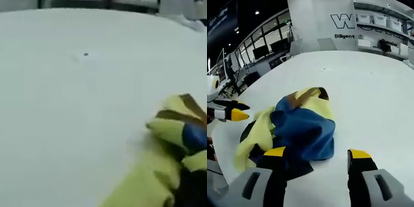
* **estimated depth of pixel (160, 155):** 21 cm
* **estimated depth of pixel (125, 102):** 30 cm
* **estimated depth of pixel (132, 35):** 62 cm
* **estimated depth of pixel (137, 175):** 18 cm
